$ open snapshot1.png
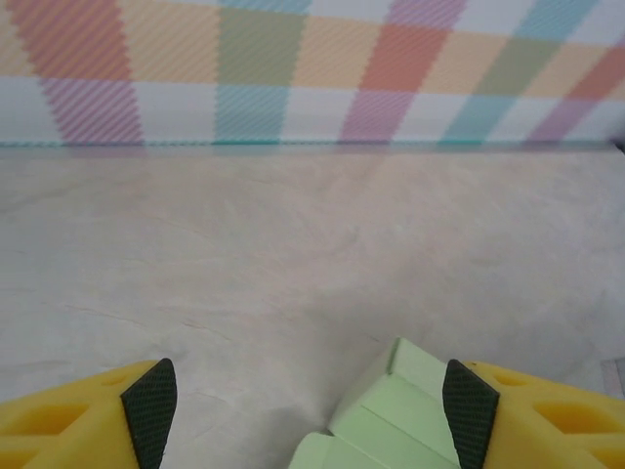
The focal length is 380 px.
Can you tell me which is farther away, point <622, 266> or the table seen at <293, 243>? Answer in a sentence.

Given point <622, 266> and the table seen at <293, 243>, the farther one from the lens is point <622, 266>.

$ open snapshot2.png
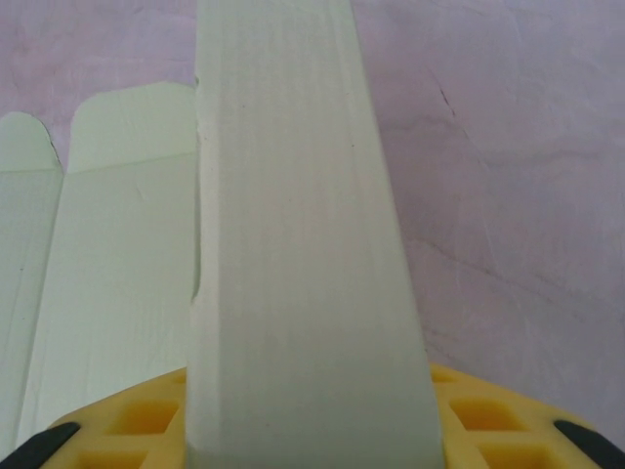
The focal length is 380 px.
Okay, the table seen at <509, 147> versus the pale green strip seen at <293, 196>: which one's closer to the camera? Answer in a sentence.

Between the table seen at <509, 147> and the pale green strip seen at <293, 196>, the one closer to the camera is the pale green strip.

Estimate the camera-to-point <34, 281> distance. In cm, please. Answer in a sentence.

From the viewpoint of this photo, point <34, 281> is 16.9 cm away.

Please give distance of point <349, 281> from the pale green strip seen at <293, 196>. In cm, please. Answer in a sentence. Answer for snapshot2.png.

The direct distance between point <349, 281> and the pale green strip seen at <293, 196> works out to 1.8 cm.

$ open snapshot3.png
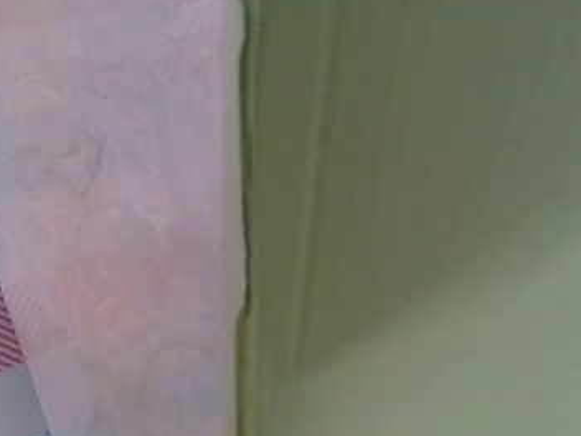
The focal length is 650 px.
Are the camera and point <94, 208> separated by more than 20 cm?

Yes.

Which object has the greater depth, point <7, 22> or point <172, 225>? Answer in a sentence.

As for point <7, 22> and point <172, 225>, the farther away is point <7, 22>.

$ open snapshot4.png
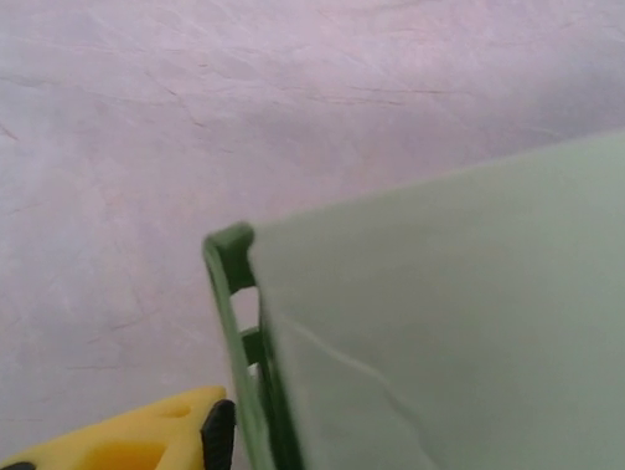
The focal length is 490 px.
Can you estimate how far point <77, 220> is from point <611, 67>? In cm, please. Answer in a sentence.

Point <77, 220> lies at a distance from point <611, 67> of about 22.0 cm.

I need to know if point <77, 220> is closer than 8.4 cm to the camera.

No.

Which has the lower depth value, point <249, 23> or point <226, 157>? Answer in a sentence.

Between point <249, 23> and point <226, 157>, the one closer to the camera is point <226, 157>.

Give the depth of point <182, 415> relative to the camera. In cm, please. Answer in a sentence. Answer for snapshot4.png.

Relative to the camera, point <182, 415> sits at a depth of 7.6 cm.

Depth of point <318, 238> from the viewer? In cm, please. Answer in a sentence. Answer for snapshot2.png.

Seen from the camera, point <318, 238> lies at a depth of 6.6 cm.

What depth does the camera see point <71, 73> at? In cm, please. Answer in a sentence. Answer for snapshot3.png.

The camera is separated from point <71, 73> by 34.8 cm.

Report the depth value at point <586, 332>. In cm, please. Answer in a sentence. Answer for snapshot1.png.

The distance between the lens and point <586, 332> is 46.8 cm.

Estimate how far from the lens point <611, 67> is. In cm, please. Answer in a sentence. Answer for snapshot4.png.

Point <611, 67> has a depth from the camera of 21.0 cm.

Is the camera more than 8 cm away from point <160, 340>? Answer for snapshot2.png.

Yes.

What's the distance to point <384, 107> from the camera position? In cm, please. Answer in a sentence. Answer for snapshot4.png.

The z-distance from the camera to point <384, 107> is 18.5 cm.

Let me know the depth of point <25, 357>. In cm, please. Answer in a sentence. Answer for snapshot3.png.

Point <25, 357> appears at a camera distance of 61.5 cm.

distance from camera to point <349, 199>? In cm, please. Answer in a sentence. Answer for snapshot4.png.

The depth of point <349, 199> is 15.9 cm.

